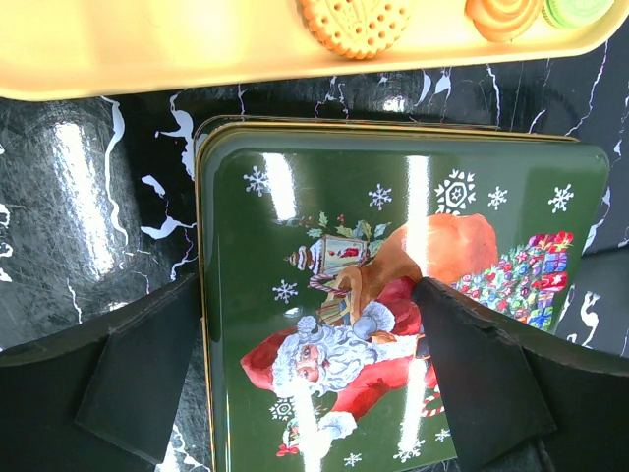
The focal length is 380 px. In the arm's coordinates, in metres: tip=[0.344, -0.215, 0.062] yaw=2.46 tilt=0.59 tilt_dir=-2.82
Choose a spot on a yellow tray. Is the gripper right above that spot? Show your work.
Yellow tray: at (66, 48)
Spot straight below the gripper: (311, 289)
Gap right in the picture ≈ -0.076 m
Gap up in the picture ≈ 0.086 m
Picture right, in the arm's axes = (cos(yaw), sin(yaw)) = (cos(2.46), sin(2.46)) = (-0.777, 0.630)
Picture up, in the arm's axes = (-sin(yaw), cos(yaw)) = (-0.630, -0.777)
Move = gap right × picture right + gap up × picture up = -0.076 × (-0.777, 0.630) + 0.086 × (-0.630, -0.777) = (0.005, -0.115) m
Target = tip + move = (0.344, -0.215) + (0.005, -0.115) = (0.349, -0.330) m
Distance to move = √(0.005² + (-0.115)²) = 0.115 m
Lined up (within 0.02 m)? 0.115 ≥ 0.02, so no
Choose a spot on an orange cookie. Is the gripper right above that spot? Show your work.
Orange cookie: at (355, 29)
Spot straight below the gripper: (311, 289)
Gap right in the picture ≈ 0.031 m
Gap up in the picture ≈ 0.096 m
Picture right, in the arm's axes = (cos(yaw), sin(yaw)) = (cos(2.46), sin(2.46)) = (-0.777, 0.630)
Picture up, in the arm's axes = (-sin(yaw), cos(yaw)) = (-0.630, -0.777)
Move = gap right × picture right + gap up × picture up = 0.031 × (-0.777, 0.630) + 0.096 × (-0.630, -0.777) = (-0.085, -0.055) m
Target = tip + move = (0.344, -0.215) + (-0.085, -0.055) = (0.259, -0.270) m
Distance to move = √((-0.085)² + (-0.055)²) = 0.101 m
Lined up (within 0.02 m)? 0.101 ≥ 0.02, so no
